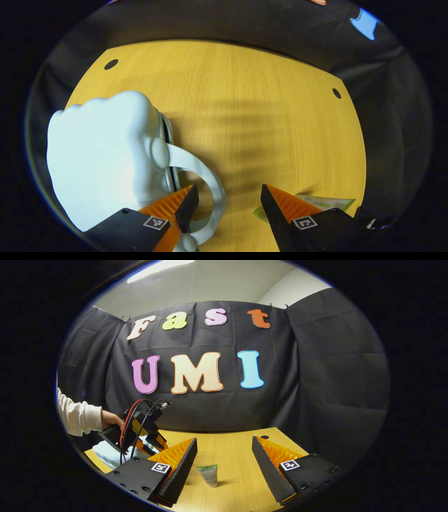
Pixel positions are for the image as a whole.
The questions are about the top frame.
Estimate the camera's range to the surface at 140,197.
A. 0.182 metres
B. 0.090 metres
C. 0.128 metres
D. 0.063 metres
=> B.
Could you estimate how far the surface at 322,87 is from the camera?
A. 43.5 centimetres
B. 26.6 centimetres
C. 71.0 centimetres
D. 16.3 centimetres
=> A.
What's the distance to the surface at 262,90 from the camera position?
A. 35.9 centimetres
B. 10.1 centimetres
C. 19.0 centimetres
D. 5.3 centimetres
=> A.
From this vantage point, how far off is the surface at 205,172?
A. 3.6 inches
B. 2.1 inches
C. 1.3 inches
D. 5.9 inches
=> D.
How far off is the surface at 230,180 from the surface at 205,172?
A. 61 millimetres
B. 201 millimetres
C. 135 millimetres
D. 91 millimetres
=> C.
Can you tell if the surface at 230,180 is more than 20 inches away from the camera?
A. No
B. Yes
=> A.
